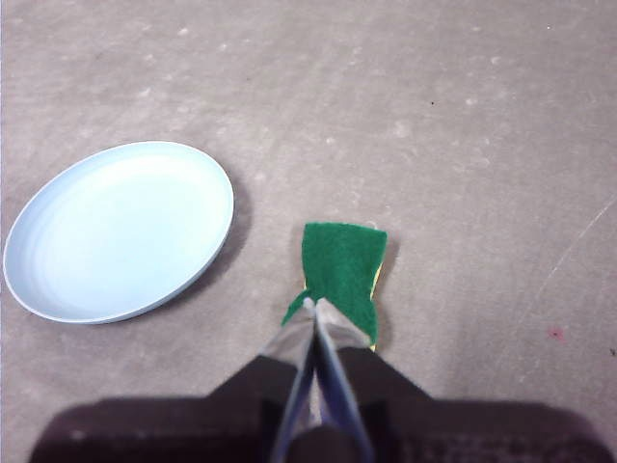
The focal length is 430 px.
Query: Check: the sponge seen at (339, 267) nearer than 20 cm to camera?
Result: no
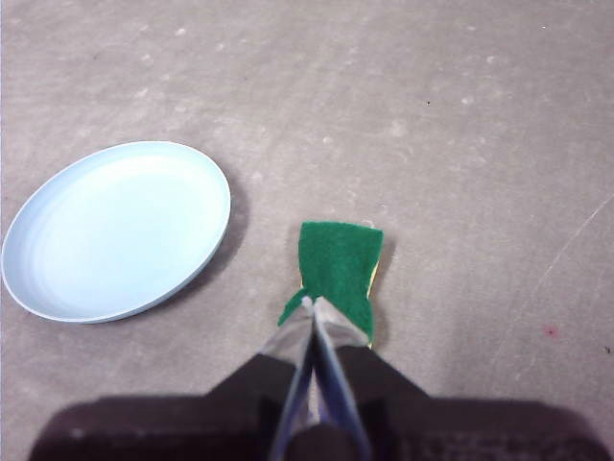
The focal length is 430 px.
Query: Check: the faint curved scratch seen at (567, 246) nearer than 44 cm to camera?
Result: yes
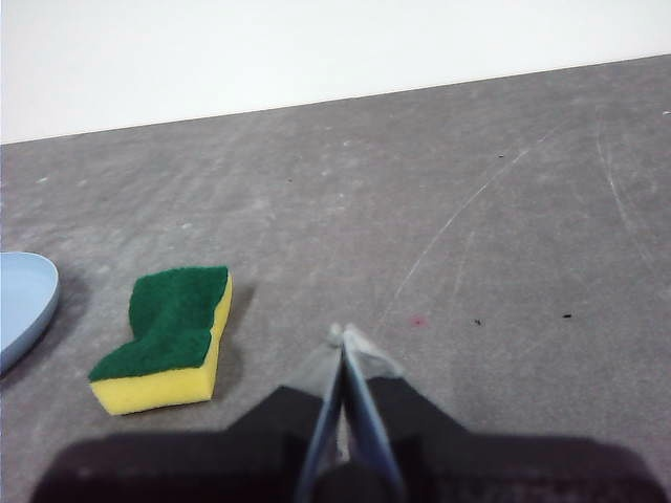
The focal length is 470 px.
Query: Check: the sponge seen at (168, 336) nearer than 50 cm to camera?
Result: yes
